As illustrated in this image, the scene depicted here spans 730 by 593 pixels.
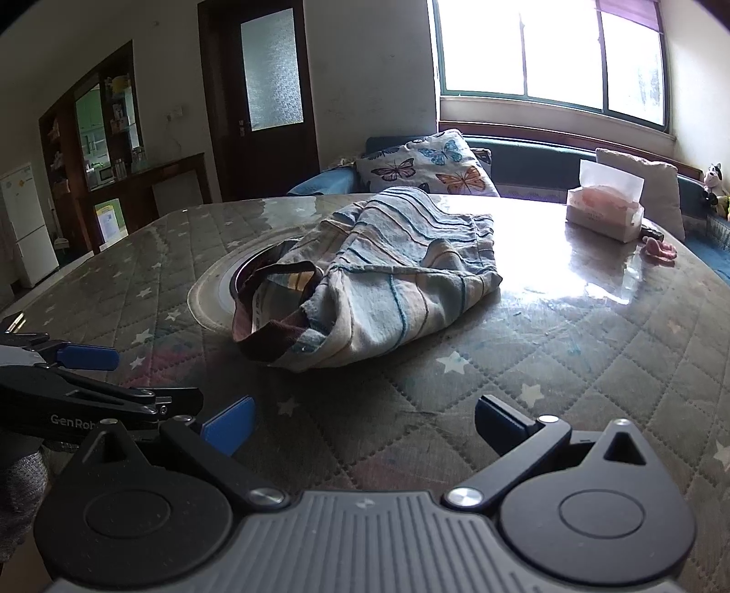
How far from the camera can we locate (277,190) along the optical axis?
238.6 centimetres

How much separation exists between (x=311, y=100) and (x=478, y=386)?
220.5cm

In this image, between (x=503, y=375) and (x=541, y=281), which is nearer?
(x=503, y=375)

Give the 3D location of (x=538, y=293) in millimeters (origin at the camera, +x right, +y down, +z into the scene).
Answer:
(169, -22, 300)

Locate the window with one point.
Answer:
[551,55]

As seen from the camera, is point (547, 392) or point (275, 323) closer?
point (275, 323)

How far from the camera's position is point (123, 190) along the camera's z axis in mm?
1808

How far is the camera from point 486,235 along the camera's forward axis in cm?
41.1

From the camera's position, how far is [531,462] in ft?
0.22

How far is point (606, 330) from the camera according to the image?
24.1cm

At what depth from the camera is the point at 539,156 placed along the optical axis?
5.115 feet

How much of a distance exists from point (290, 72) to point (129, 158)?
1.49 m

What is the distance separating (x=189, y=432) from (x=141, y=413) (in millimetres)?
75

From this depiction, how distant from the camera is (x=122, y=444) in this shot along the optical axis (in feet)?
0.21

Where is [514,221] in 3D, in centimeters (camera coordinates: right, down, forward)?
(23.7, -15.0, 48.6)

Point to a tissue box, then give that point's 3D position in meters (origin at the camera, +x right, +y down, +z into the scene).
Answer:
(603,212), at (0.371, -0.161, 0.415)

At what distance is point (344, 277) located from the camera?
0.851 feet

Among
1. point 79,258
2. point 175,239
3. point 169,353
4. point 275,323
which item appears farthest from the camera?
point 79,258

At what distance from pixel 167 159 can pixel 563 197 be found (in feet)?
9.53
